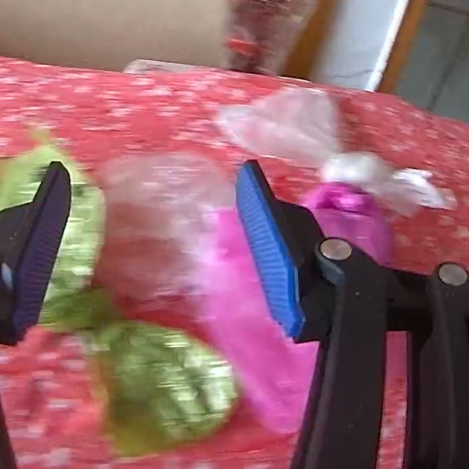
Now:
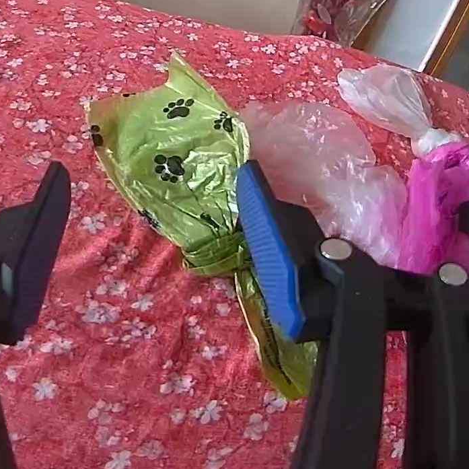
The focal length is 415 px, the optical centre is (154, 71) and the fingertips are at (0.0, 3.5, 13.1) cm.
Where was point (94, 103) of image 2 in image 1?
out of view
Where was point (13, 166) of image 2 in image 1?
out of view
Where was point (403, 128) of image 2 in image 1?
[304, 158]
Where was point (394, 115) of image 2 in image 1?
[296, 144]
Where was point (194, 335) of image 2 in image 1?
[43, 389]
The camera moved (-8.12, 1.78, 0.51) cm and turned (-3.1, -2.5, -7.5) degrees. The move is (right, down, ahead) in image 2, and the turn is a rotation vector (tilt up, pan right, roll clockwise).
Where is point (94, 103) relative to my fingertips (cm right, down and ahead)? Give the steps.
Same point in image 1: out of view, so can't triangulate
Depth by eye ≈ 24.4 cm
Right of the camera = (x − centre x) × depth ÷ focal length = (94 − 154) × 24.4 ÷ 415 = -3.5 cm
Down from the camera = (y − centre y) × depth ÷ focal length = (103 − 71) × 24.4 ÷ 415 = 1.9 cm
Offset = (right, down, depth) − fingertips = (-3.5, 1.9, 24.4) − (0.0, 3.5, 13.1) = (-3.5, -1.6, 11.3) cm
Between the fingers? no
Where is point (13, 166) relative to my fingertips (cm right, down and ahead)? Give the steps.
Same point in image 1: out of view, so can't triangulate
Depth by eye ≈ 20.9 cm
Right of the camera ≈ -7.6 cm
Down from the camera ≈ 5.1 cm
Offset = (right, down, depth) − fingertips = (-7.6, 5.1, 20.9) − (0.0, 3.5, 13.1) = (-7.6, 1.6, 7.8) cm
Between the fingers? no
